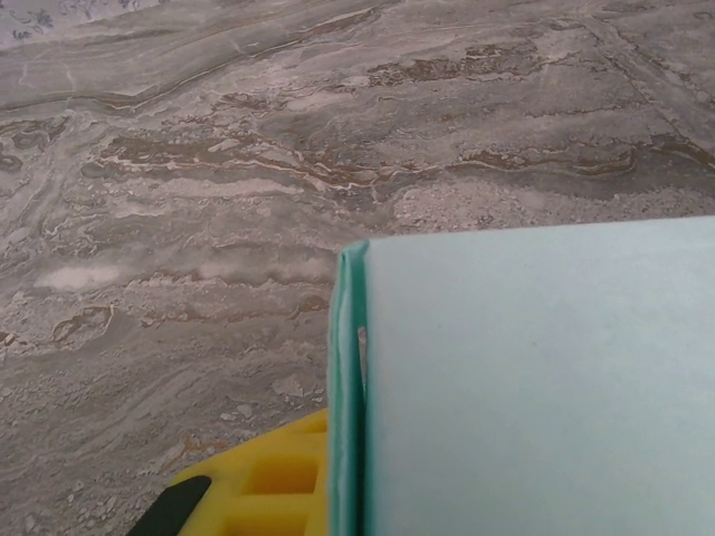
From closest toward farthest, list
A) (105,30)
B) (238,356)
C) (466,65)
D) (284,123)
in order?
(238,356) → (284,123) → (466,65) → (105,30)

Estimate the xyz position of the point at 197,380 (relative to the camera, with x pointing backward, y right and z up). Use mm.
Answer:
(-151, -57, -39)

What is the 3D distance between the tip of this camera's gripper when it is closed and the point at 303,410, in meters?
0.056

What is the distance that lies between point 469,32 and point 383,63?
0.246ft

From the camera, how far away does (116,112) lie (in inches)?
10.02

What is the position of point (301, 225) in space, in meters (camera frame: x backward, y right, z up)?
(-0.196, -0.028, 0.019)

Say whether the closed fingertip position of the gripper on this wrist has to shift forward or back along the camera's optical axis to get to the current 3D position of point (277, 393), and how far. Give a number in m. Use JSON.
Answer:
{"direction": "forward", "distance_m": 0.055}

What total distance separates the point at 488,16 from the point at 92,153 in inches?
11.26

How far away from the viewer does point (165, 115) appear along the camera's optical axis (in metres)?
0.251

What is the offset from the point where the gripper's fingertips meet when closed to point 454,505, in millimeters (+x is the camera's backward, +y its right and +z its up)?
(37, 10, 5)

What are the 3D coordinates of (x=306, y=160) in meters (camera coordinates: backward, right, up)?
(-0.223, -0.029, 0.055)

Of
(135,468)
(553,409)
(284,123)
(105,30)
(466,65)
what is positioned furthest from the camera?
(105,30)

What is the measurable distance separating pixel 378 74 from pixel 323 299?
0.172 meters

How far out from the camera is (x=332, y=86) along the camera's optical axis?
0.876ft

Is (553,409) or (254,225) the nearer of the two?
(553,409)

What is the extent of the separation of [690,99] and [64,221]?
341 millimetres

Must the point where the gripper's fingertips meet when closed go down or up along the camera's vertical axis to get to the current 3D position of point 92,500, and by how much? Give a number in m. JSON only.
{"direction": "down", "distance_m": 0.034}

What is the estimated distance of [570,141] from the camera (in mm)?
229

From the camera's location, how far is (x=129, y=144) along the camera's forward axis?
9.25 inches

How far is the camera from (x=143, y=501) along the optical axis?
0.128 meters

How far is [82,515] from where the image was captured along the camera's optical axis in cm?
12.6

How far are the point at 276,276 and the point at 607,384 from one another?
0.135 m

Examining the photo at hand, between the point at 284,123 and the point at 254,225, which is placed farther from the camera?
the point at 284,123

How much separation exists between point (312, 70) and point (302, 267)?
0.525 feet

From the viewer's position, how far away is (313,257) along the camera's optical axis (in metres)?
0.184

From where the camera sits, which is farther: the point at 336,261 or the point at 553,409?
the point at 336,261

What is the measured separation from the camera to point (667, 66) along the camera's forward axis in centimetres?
27.6
